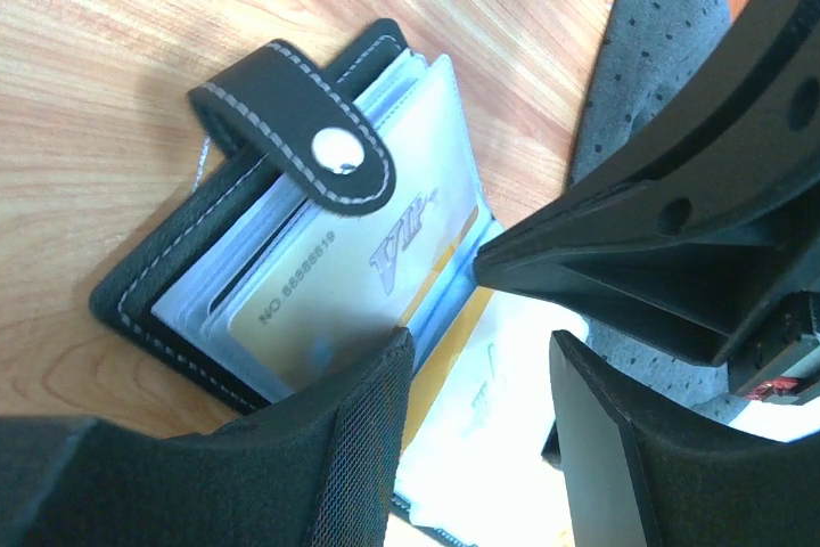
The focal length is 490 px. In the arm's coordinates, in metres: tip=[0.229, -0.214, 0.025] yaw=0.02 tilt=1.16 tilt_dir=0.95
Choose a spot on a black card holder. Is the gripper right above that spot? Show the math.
Black card holder: pixel (257, 120)
Where the gripper would land: (449, 335)
Error right in the picture ≈ -0.072 m
Error up in the picture ≈ 0.049 m
Picture right, in the arm's axes = (cos(yaw), sin(yaw)) = (cos(0.02), sin(0.02)) = (1.000, 0.020)
Picture up, in the arm's axes = (-sin(yaw), cos(yaw)) = (-0.020, 1.000)
Move = error right * picture right + error up * picture up = -0.072 * (1.000, 0.020) + 0.049 * (-0.020, 1.000) = (-0.073, 0.048) m
New position = tip + move = (0.229, -0.214) + (-0.073, 0.048) = (0.156, -0.166) m
Distance to move = sqrt((-0.073)^2 + 0.048^2) = 0.087 m
Lined up (within 0.02 m)? 0.087 >= 0.02, so no
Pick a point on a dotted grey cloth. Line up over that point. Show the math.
Dotted grey cloth: pixel (663, 34)
Where the gripper would land: (449, 335)
Error right in the picture ≈ 0.158 m
Error up in the picture ≈ 0.147 m
Picture right, in the arm's axes = (cos(yaw), sin(yaw)) = (cos(0.02), sin(0.02)) = (1.000, 0.020)
Picture up, in the arm's axes = (-sin(yaw), cos(yaw)) = (-0.020, 1.000)
Move = error right * picture right + error up * picture up = 0.158 * (1.000, 0.020) + 0.147 * (-0.020, 1.000) = (0.155, 0.150) m
New position = tip + move = (0.229, -0.214) + (0.155, 0.150) = (0.384, -0.064) m
Distance to move = sqrt(0.155^2 + 0.150^2) = 0.216 m
Lined up before the move (within 0.02 m)? 0.216 >= 0.02, so no
